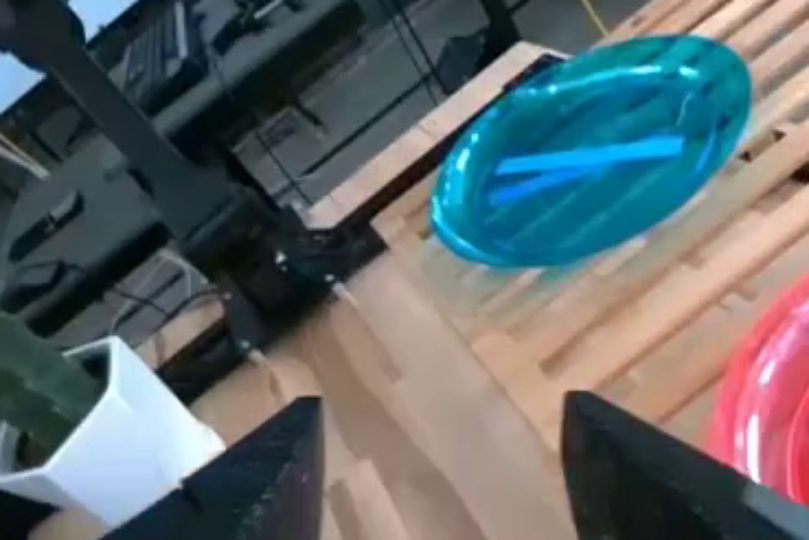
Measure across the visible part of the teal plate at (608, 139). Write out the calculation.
Actual size ≈ 15.2 cm
Edge pixels: (435, 225), (750, 79)
Size in pixels = √((750 − 435)² + (225 − 79)²) = 347 px
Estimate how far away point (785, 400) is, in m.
0.213
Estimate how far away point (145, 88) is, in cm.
99.8
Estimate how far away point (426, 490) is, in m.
0.496
